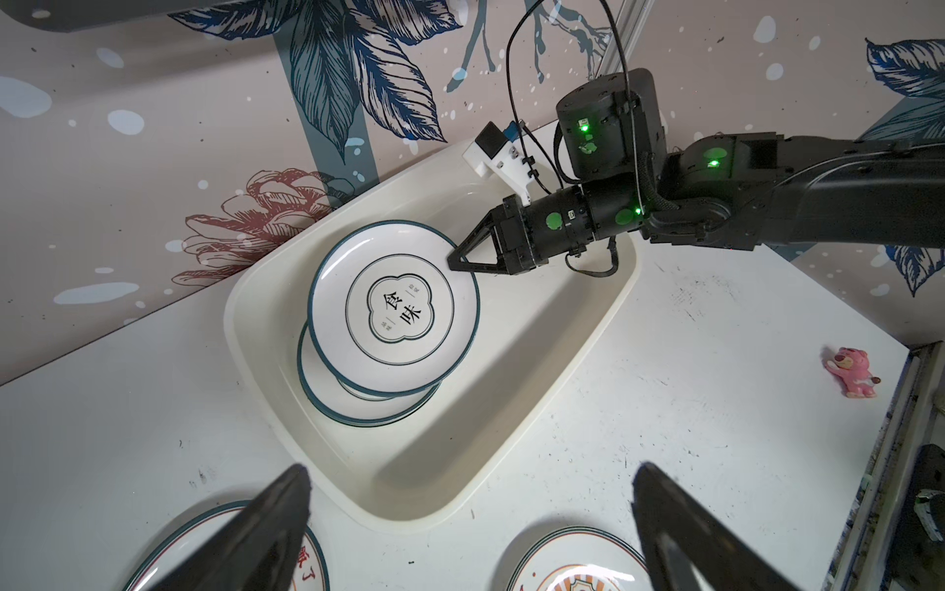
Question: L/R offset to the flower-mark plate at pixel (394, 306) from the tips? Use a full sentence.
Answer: Seen from the wrist camera, the flower-mark plate at pixel (394, 306) is offset from the fingertips by 7.9 cm to the left.

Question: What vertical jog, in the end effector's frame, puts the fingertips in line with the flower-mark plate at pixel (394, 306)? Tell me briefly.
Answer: Move the gripper 9.4 cm down.

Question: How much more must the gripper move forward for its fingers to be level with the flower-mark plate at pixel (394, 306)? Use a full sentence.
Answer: The flower-mark plate at pixel (394, 306) lies ahead of the gripper tips, along the gripper axis, by 26.0 cm.

